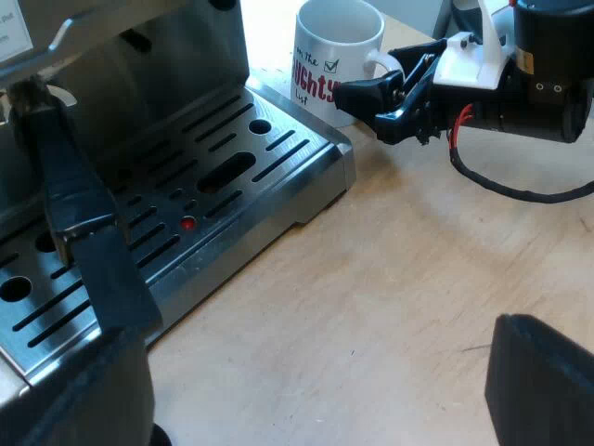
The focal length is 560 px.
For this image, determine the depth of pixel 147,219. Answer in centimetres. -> 39.8 centimetres
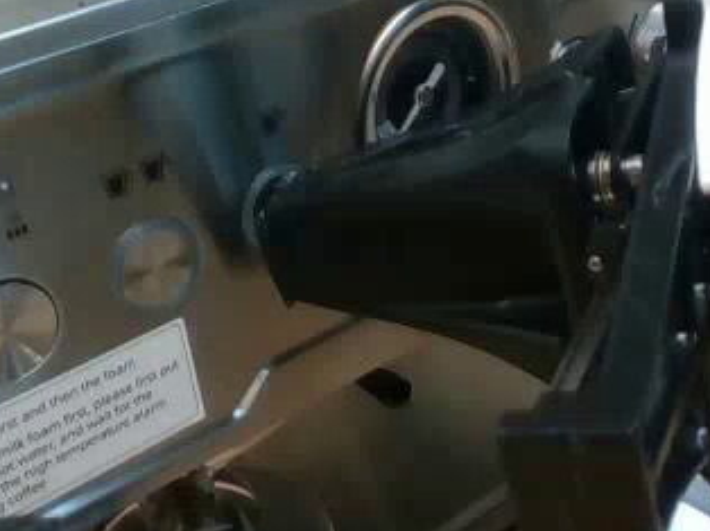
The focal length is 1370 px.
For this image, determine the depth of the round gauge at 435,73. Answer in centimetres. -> 29.4 centimetres
